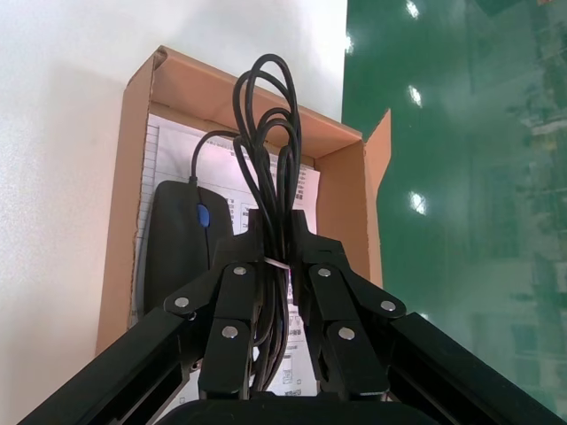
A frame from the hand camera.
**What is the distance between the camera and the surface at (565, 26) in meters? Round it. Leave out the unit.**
3.7

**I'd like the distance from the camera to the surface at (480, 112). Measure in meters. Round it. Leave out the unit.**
2.4

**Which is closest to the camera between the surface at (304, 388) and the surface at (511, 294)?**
surface at (304, 388)

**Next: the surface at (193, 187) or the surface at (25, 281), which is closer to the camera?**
surface at (25, 281)

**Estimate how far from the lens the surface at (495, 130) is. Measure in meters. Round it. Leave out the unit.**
2.4

